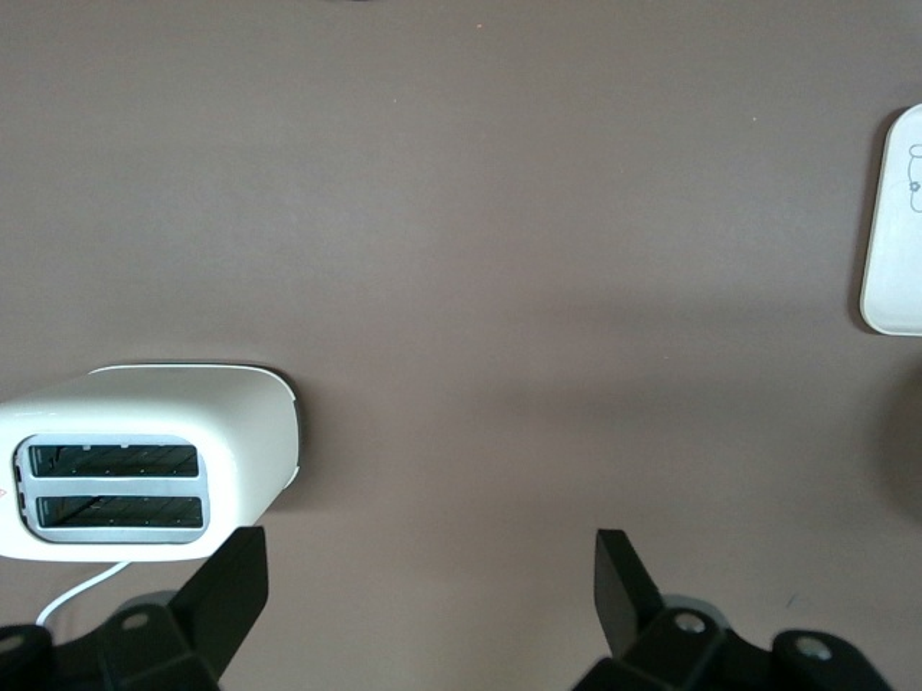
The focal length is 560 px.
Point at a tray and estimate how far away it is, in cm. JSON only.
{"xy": [896, 232], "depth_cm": 54.6}
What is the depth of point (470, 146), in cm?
53.8
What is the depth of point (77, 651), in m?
0.106
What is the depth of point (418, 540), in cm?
60.5
